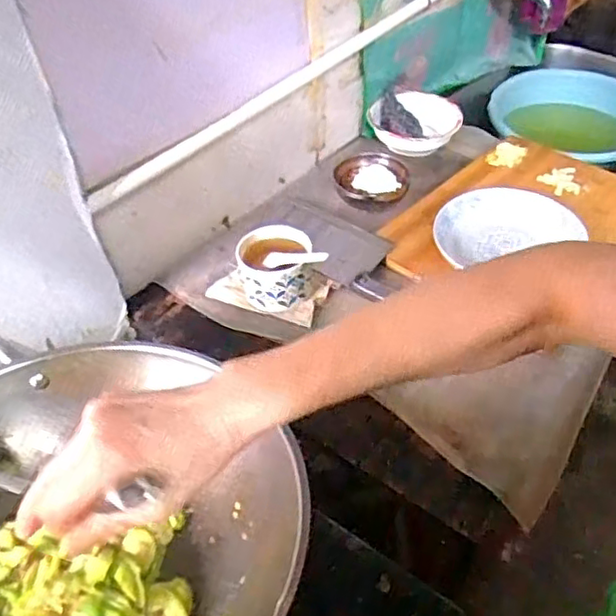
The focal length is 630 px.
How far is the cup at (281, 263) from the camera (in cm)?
77.2
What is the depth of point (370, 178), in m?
0.914
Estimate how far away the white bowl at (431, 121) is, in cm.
107.0
